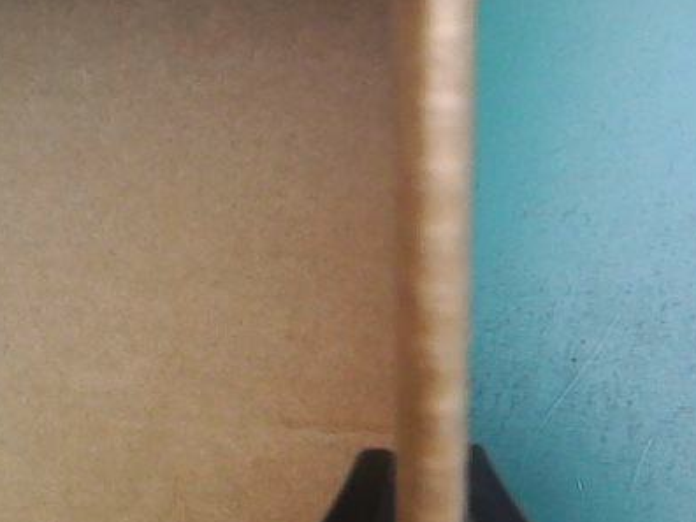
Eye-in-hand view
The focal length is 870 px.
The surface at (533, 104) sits 45 cm from the camera.
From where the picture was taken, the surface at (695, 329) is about 39 cm away.
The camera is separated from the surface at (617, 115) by 43 cm.
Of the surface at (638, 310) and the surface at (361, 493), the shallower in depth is the surface at (361, 493).
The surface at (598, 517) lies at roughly 37 cm from the camera.
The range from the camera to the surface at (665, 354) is 39 cm.
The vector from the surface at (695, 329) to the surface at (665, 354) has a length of 2 cm.
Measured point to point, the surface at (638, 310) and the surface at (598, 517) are 10 cm apart.
